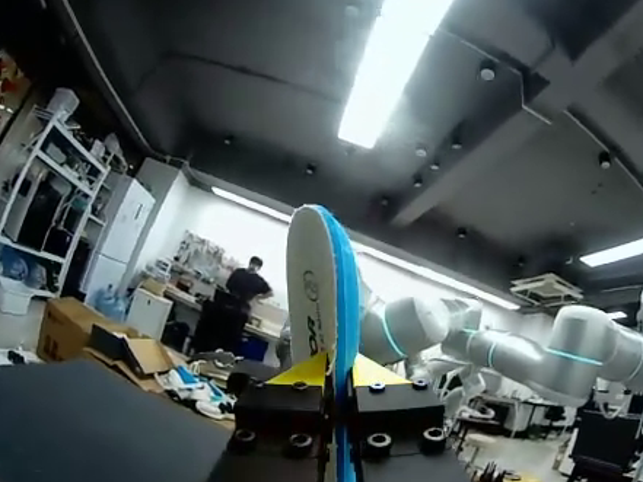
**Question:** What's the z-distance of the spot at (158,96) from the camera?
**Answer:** 363.6 cm

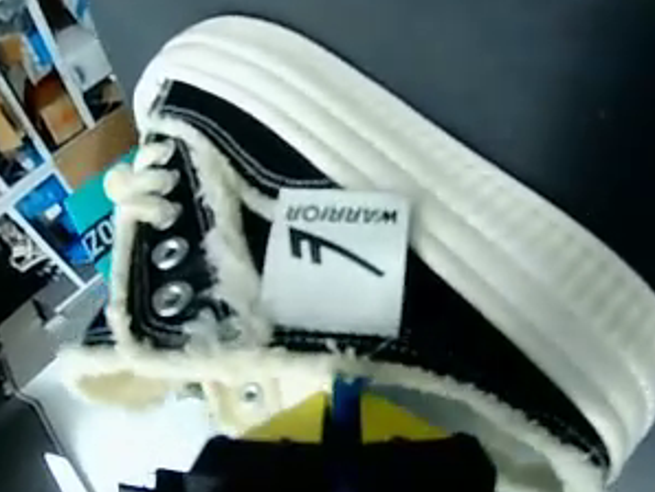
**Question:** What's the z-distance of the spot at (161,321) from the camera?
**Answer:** 11.4 cm

